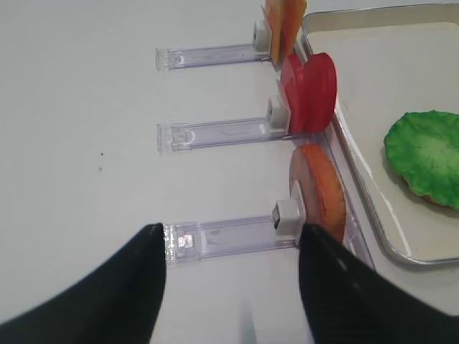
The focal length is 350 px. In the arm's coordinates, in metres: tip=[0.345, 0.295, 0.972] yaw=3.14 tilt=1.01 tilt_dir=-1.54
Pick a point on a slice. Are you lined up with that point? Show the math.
Slice: at (421, 143)
Spot straight below the gripper: (243, 340)
Offset right in the image ≈ 0.189 m
Offset up in the image ≈ 0.177 m
Image right, in the arm's axes = (cos(yaw), sin(yaw)) = (cos(3.14), sin(3.14)) = (-1.000, 0.002)
Image up, in the arm's axes = (-sin(yaw), cos(yaw)) = (-0.002, -1.000)
Move = offset right × image right + offset up × image up = 0.189 × (-1.000, 0.002) + 0.177 × (-0.002, -1.000) = (-0.189, -0.177) m
Goal = tip + move = (0.345, 0.295) + (-0.189, -0.177) = (0.156, 0.118) m
Distance to move = √((-0.189)² + (-0.177)²) = 0.259 m
Lined up (within 0.02 m)? 0.259 ≥ 0.02, so no
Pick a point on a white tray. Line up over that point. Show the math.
White tray: at (394, 55)
Spot straight below the gripper: (243, 340)
Offset right in the image ≈ 0.210 m
Offset up in the image ≈ 0.336 m
Image right, in the arm's axes = (cos(yaw), sin(yaw)) = (cos(3.14), sin(3.14)) = (-1.000, 0.002)
Image up, in the arm's axes = (-sin(yaw), cos(yaw)) = (-0.002, -1.000)
Move = offset right × image right + offset up × image up = 0.210 × (-1.000, 0.002) + 0.336 × (-0.002, -1.000) = (-0.211, -0.336) m
Goal = tip + move = (0.345, 0.295) + (-0.211, -0.336) = (0.134, -0.041) m
Distance to move = √((-0.211)² + (-0.336)²) = 0.397 m
Already lined up (within 0.02 m)? 0.397 ≥ 0.02, so no
